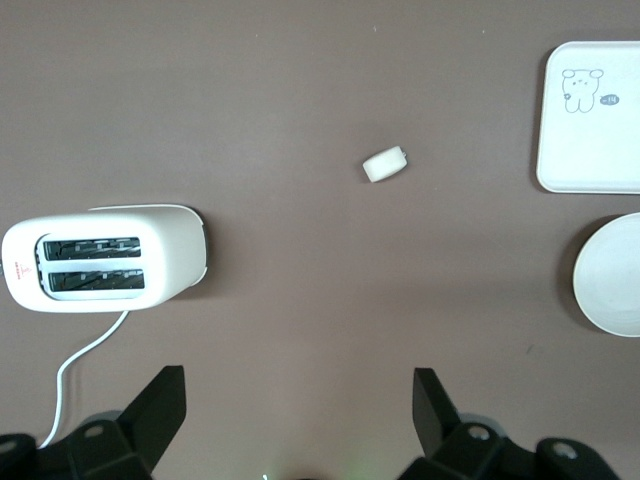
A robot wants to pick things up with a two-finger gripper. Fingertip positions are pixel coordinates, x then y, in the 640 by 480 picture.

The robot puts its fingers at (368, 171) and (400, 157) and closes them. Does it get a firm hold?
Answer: No

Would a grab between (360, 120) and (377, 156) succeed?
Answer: No

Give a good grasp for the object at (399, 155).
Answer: [[376, 148], [391, 180]]

